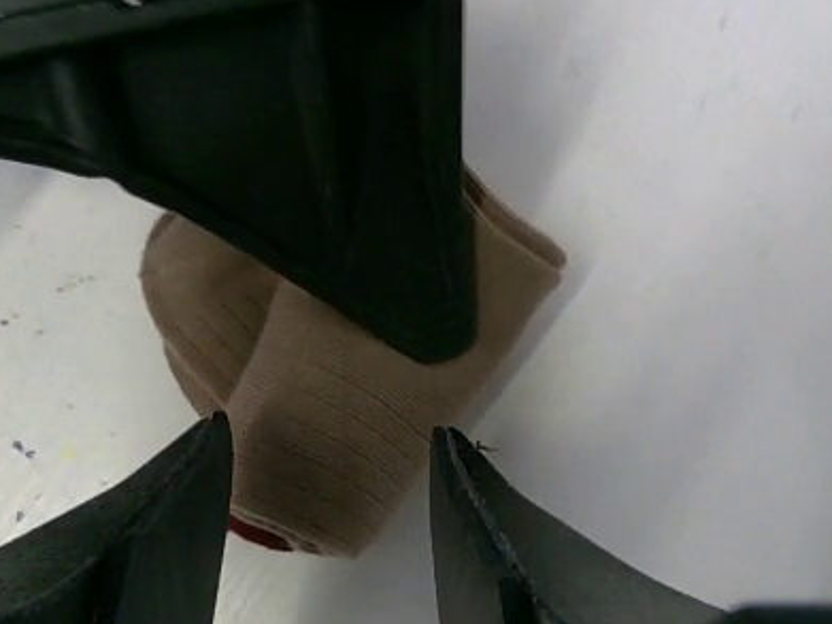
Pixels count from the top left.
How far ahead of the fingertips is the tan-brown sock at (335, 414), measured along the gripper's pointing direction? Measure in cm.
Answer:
1.6
